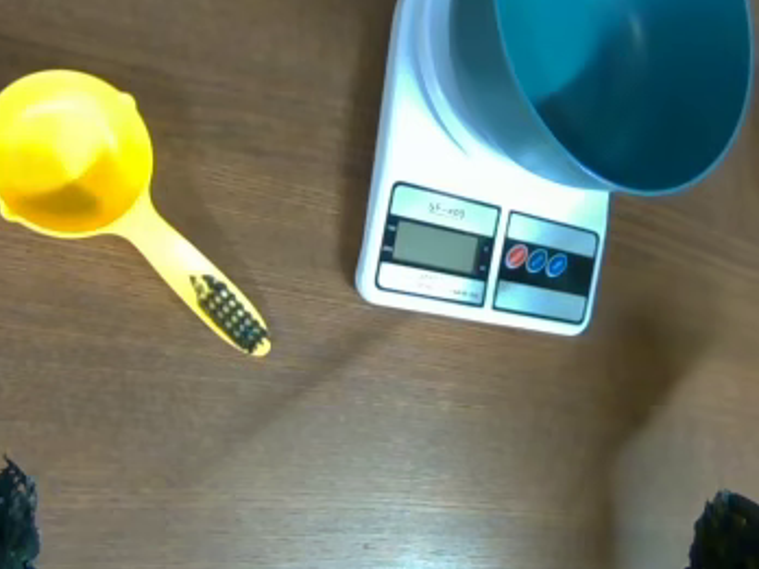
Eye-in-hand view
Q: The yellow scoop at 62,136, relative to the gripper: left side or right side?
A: Confirmed: left.
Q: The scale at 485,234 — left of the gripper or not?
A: No
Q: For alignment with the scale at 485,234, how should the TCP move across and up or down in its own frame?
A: It's 5.9 centimeters to the right and 7.7 centimeters down in the gripper's frame.
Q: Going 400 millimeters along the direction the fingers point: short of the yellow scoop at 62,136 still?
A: No
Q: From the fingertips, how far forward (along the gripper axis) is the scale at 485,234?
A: Close to 28.4 centimeters.
